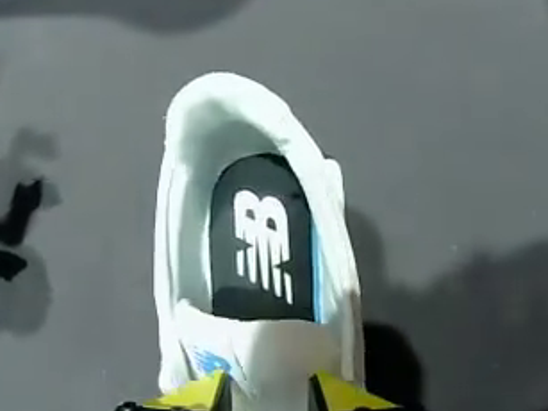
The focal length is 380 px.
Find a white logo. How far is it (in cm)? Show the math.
Location: (261, 220)
Edge pixels: (260, 198), (265, 291)
Apparent span = √((265 - 260)² + (291 - 198)²) = 93 px
Actual span ≈ 4.8 cm
Depth = focal length × actual span / apparent span = 380 × 4.8 / 93 = 19.6 cm
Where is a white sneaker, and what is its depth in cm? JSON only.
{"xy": [254, 263], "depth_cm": 19.5}
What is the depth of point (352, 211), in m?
0.235
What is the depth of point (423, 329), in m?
0.216
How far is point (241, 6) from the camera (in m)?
0.277
